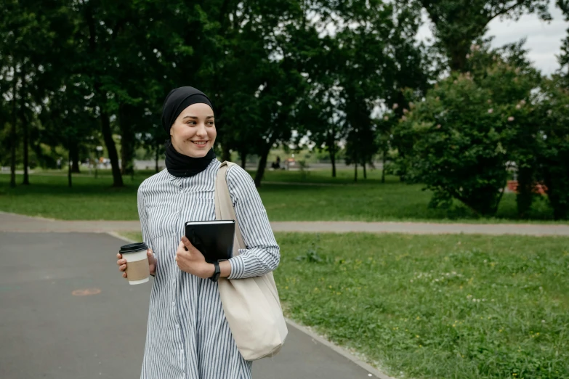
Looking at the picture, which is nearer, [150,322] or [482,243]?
[150,322]

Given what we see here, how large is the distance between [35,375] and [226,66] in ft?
87.7

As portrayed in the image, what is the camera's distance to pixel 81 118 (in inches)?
1091

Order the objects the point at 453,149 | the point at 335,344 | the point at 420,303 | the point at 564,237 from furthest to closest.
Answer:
1. the point at 453,149
2. the point at 564,237
3. the point at 420,303
4. the point at 335,344

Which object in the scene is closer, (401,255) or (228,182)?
(228,182)

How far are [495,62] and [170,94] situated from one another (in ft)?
52.9

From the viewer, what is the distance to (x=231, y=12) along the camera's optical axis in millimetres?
31984

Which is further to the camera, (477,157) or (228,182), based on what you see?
(477,157)

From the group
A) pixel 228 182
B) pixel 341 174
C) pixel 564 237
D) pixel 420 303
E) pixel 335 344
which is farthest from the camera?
pixel 341 174

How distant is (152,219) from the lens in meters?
2.43

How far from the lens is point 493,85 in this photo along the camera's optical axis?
15492 mm

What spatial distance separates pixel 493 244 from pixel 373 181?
3289 centimetres

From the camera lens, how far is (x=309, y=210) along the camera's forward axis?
17828mm

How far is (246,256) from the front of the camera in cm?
218

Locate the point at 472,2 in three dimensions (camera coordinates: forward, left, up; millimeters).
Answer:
(25734, -8426, 8377)

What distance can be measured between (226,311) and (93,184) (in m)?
34.9

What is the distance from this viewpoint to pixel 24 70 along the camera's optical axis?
28.0 metres

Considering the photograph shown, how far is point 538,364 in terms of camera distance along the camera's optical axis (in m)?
4.40

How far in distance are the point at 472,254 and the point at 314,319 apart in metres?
4.31

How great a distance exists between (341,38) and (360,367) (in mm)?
27973

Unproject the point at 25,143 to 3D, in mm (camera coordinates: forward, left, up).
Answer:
(31891, 14393, 2560)

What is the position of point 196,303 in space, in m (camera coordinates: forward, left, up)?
(2.26, 0.35, -0.45)

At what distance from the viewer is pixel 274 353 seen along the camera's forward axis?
2.24 metres
